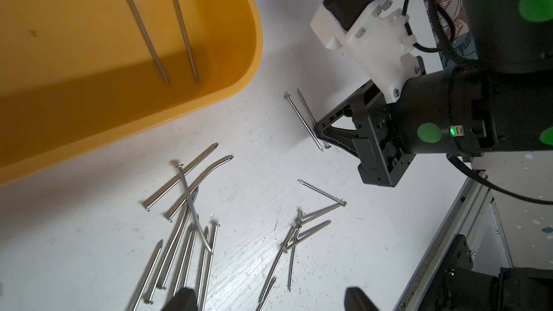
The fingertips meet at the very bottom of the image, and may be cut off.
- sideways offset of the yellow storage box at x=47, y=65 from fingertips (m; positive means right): -0.143
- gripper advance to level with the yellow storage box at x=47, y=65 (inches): 3.9
